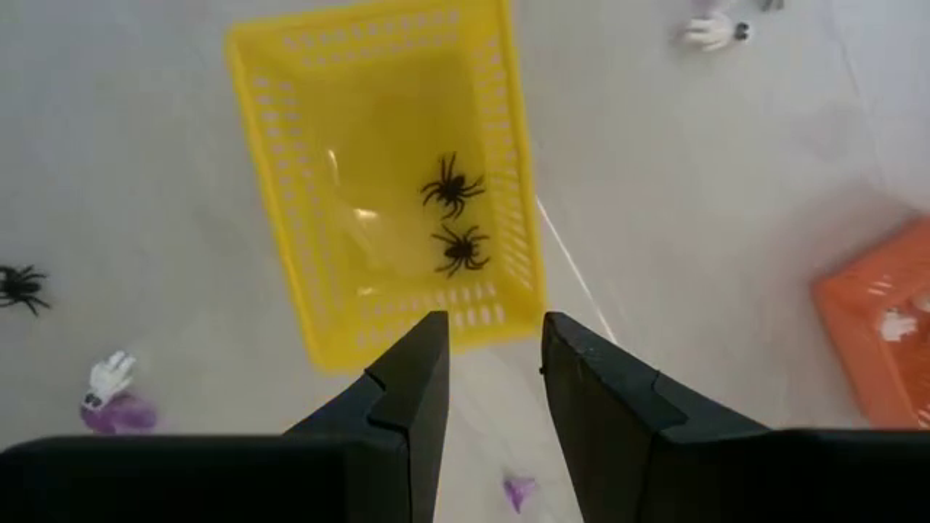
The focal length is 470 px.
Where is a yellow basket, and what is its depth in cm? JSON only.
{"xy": [379, 82], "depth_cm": 23.7}
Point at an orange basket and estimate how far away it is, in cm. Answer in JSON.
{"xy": [876, 288], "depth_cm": 26.4}
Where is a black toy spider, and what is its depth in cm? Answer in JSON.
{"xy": [451, 189], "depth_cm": 25.4}
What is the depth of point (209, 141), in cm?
24.0
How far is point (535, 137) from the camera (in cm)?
25.4
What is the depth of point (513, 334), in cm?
22.2
